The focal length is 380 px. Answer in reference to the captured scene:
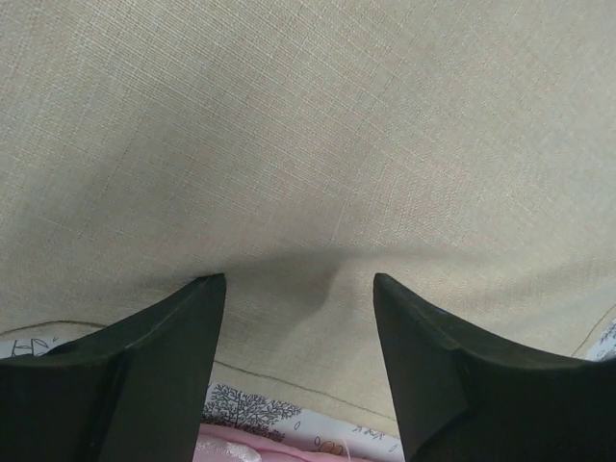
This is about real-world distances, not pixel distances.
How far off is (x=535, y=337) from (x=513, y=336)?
20 mm

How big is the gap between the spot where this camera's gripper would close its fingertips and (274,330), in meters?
0.03

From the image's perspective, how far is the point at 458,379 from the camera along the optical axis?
0.231 ft

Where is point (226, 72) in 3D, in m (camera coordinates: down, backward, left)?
(-0.054, -0.126, 0.025)

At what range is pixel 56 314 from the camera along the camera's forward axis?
0.447 ft

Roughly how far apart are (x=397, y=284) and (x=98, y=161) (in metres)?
0.11

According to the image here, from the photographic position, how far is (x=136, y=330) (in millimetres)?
86

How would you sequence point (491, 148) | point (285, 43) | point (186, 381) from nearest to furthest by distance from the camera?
1. point (186, 381)
2. point (285, 43)
3. point (491, 148)

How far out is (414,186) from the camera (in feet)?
0.55

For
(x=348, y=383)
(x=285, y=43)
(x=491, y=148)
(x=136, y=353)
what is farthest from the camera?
(x=348, y=383)

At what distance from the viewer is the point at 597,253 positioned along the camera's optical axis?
0.23 meters

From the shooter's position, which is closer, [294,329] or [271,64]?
[271,64]

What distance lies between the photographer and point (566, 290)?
0.23 meters

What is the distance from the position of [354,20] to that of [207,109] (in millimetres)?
61

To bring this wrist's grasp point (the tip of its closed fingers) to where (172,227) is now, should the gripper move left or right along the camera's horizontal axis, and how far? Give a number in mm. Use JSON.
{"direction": "left", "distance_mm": 46}

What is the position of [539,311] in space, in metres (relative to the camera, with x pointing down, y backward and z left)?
(0.047, -0.227, -0.145)

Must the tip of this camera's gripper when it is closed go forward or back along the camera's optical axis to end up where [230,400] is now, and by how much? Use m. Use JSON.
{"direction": "forward", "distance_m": 0.026}

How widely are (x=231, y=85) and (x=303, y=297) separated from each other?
0.09 metres

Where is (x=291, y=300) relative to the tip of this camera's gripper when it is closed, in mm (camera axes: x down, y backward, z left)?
(11, -17, 3)

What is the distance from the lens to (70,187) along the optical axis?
0.12m

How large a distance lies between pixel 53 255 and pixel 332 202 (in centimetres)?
10.4

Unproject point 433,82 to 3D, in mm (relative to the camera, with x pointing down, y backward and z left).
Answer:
(-62, -152, -54)

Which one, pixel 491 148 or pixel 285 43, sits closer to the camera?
pixel 285 43

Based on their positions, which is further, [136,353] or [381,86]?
[381,86]

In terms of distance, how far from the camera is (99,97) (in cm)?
11.7

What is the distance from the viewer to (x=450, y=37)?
0.15m
